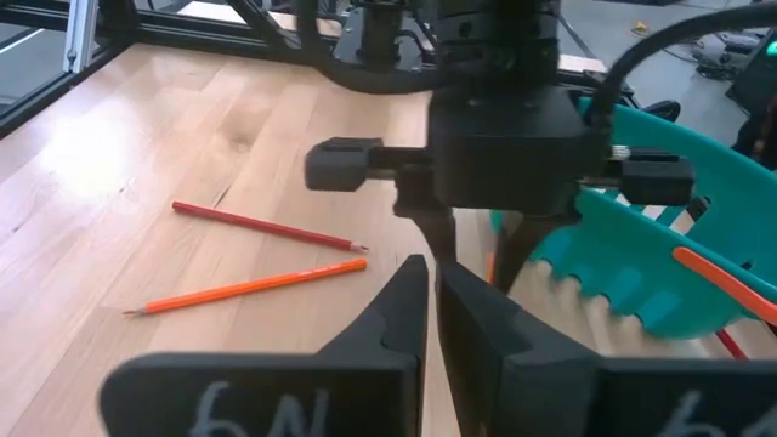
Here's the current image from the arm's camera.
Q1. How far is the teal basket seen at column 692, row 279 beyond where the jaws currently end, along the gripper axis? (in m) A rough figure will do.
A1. 0.13m

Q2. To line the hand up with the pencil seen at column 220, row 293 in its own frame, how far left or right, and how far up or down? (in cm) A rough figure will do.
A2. Left 13cm; down 10cm

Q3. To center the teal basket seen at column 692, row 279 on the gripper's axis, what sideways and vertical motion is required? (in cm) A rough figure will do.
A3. Right 19cm; down 7cm

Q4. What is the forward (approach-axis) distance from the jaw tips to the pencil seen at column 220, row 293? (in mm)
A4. 153mm

